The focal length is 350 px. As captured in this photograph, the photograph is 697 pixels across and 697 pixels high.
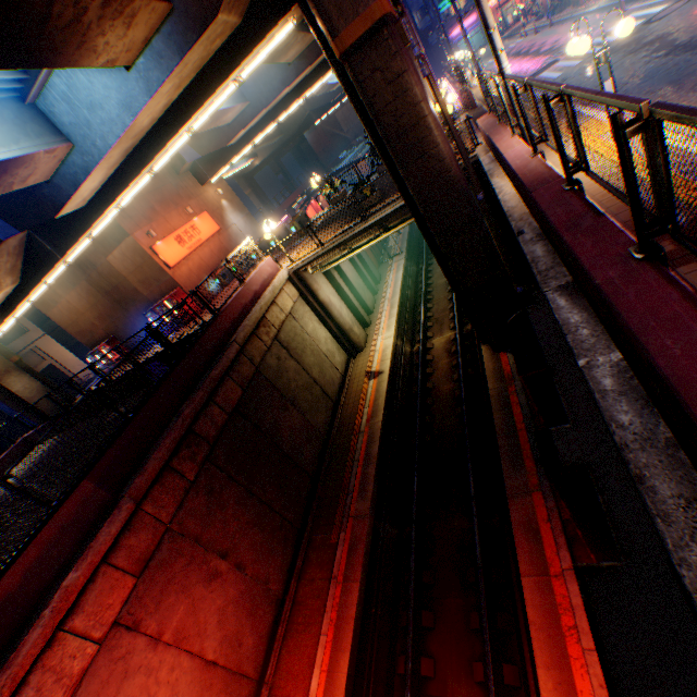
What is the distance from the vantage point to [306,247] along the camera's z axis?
1827 cm

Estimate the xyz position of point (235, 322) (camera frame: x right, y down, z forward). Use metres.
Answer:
(-4.41, -1.00, 13.65)

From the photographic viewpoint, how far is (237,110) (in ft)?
69.6

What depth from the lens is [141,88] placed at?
31.6ft

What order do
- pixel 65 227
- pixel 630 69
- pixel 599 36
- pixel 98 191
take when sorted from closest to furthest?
1. pixel 630 69
2. pixel 98 191
3. pixel 65 227
4. pixel 599 36

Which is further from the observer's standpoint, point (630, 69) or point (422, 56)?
point (630, 69)

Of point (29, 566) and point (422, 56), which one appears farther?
point (422, 56)

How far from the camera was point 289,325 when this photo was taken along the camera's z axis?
16188mm

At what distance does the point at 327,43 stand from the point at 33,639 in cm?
1476

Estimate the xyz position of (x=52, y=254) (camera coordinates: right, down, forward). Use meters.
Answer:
(-13.37, -4.26, 15.76)

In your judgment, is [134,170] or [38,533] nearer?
[38,533]

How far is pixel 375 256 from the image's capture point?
92.8ft

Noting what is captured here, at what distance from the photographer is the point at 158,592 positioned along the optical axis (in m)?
8.26

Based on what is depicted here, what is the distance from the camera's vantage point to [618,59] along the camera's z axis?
40.5 feet

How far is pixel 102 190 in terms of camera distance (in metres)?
13.3

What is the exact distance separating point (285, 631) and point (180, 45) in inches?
644

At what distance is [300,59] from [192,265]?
13774mm

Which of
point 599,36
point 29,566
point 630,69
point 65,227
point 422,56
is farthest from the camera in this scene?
point 599,36

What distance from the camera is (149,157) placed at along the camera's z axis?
12227 mm

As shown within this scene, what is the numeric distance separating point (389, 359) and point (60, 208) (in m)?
14.6

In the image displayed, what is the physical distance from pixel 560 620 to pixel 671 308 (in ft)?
24.8

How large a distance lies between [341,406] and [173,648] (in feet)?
34.7

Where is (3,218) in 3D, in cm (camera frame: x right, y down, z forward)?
(-1307, -493, 1321)
